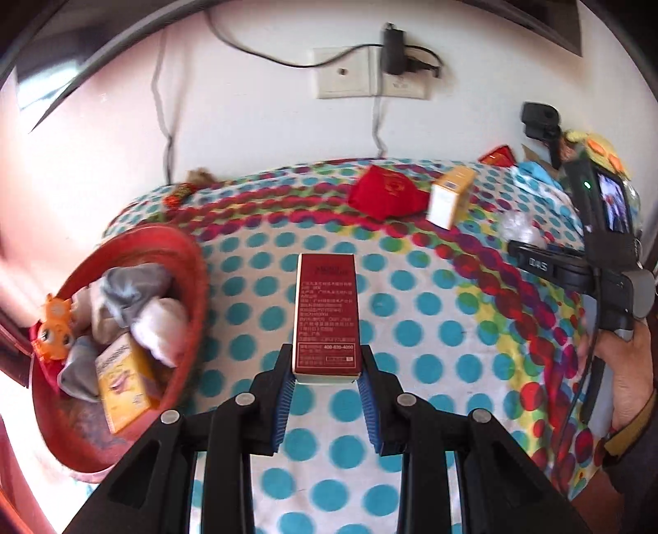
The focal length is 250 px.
**Question:** In this image, which is closer: the surface at (x=284, y=92) or the surface at (x=357, y=398)?
**Answer:** The surface at (x=357, y=398)

**Question:** In this image, which is closer: the surface at (x=459, y=136) or the surface at (x=152, y=294)?
**Answer:** The surface at (x=152, y=294)

**Question:** In this image, which is closer: the surface at (x=388, y=305) or the surface at (x=207, y=405)?
**Answer:** The surface at (x=207, y=405)

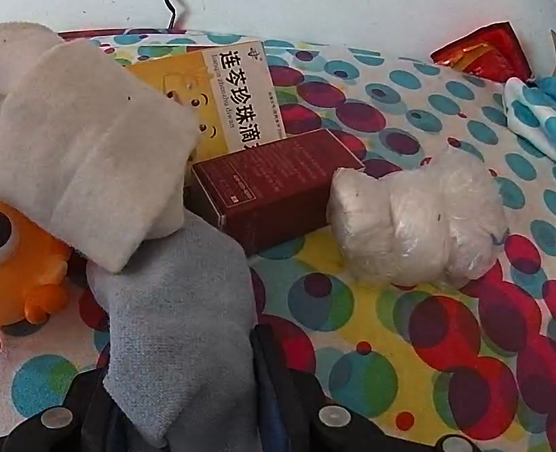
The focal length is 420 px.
**Question:** In this image, which is closer: the surface at (x=454, y=201) or the surface at (x=431, y=143)?
**Answer:** The surface at (x=454, y=201)

**Question:** In this image, which is closer: the surface at (x=189, y=18) or the surface at (x=320, y=249)?
**Answer:** The surface at (x=320, y=249)

**Question:** In this image, which is closer: the surface at (x=228, y=413) or the surface at (x=384, y=83)?
**Answer:** The surface at (x=228, y=413)

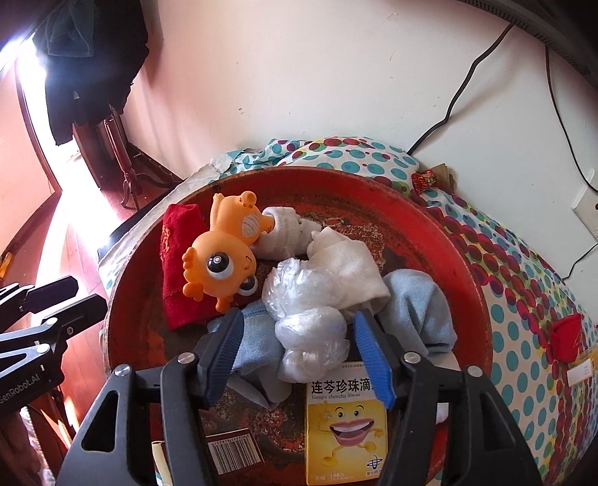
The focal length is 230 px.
**Question:** In this image, which is closer: the surface at (x=435, y=216) or the surface at (x=222, y=299)?
**Answer:** The surface at (x=222, y=299)

**Question:** In this image, which is closer: the surface at (x=379, y=379) or the surface at (x=437, y=346)?
**Answer:** The surface at (x=379, y=379)

**Question:** In this image, which is closer: the surface at (x=452, y=378) or the surface at (x=442, y=330)?
**Answer:** The surface at (x=452, y=378)

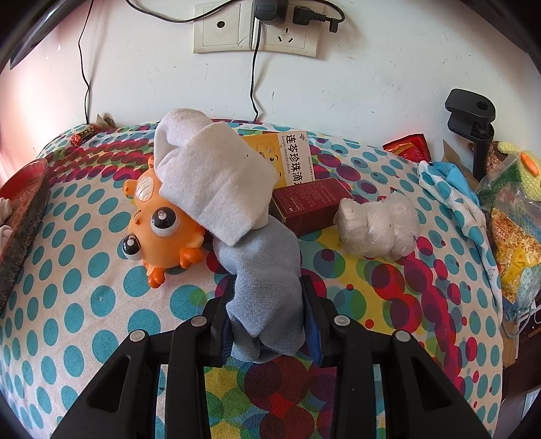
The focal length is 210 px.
**Question:** In this image, which is closer: the surface at (x=113, y=237) or the surface at (x=260, y=163)?
**Answer:** The surface at (x=260, y=163)

**Question:** In this image, which is closer: the surface at (x=298, y=53) or the surface at (x=409, y=362)?
**Answer:** The surface at (x=409, y=362)

**Question:** In this image, which is closer: the surface at (x=358, y=241) or the surface at (x=319, y=147)?
**Answer:** The surface at (x=358, y=241)

